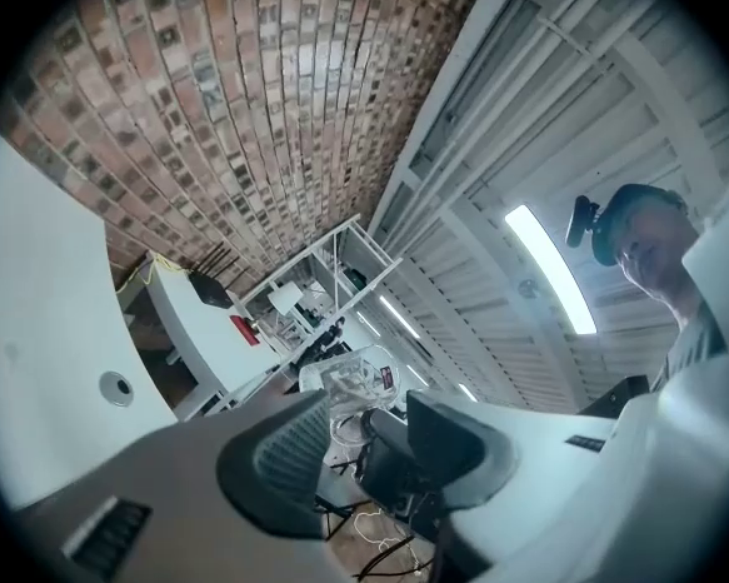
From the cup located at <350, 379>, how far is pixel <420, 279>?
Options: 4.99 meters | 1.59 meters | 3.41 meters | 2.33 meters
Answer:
3.41 meters
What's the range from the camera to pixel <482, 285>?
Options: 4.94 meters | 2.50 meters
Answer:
2.50 meters
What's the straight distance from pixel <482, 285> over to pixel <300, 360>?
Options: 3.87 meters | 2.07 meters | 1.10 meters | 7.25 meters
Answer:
3.87 meters
